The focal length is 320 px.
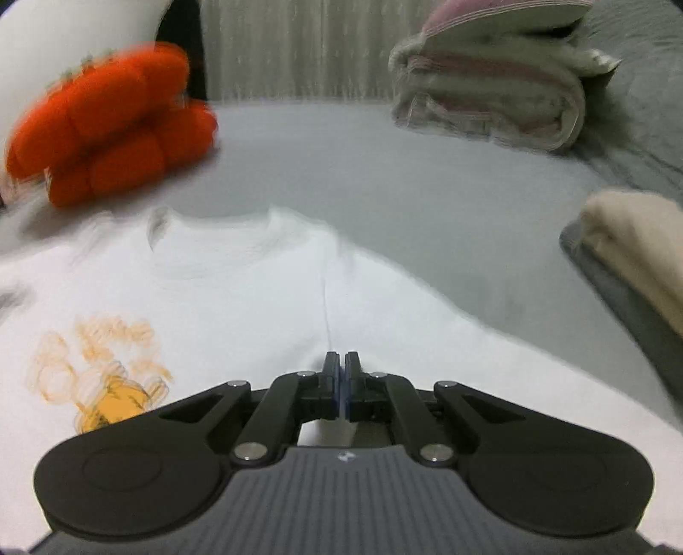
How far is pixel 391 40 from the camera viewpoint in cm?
147.6

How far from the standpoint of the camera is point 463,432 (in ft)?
0.22

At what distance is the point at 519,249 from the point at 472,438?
0.750 feet

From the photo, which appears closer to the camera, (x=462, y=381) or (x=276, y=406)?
(x=276, y=406)

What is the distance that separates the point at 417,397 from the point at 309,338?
9.4cm

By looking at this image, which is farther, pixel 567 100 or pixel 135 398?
pixel 567 100

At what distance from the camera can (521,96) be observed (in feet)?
1.74

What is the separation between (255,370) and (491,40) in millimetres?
732

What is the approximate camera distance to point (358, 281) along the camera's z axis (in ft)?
0.64

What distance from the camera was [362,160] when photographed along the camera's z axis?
42.2 cm

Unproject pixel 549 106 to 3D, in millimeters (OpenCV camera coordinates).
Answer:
(451, -398, 513)

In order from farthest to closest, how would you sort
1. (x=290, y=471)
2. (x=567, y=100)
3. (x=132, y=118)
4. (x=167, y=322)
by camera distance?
(x=567, y=100) → (x=132, y=118) → (x=167, y=322) → (x=290, y=471)

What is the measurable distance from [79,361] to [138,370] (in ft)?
0.17

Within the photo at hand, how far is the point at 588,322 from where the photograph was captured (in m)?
0.17

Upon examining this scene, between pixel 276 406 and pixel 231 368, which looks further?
pixel 231 368

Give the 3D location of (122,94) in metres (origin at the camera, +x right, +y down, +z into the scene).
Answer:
(-0.246, -0.210, 0.237)

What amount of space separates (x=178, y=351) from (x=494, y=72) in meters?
0.74

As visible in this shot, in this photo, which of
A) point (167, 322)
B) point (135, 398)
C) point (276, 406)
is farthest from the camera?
point (167, 322)

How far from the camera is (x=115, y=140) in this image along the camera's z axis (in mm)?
289

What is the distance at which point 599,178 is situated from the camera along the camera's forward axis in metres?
0.44

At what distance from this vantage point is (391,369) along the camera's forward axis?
0.15 m

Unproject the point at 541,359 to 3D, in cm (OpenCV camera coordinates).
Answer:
(11.0, 4.1, 15.2)

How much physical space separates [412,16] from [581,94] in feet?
4.89
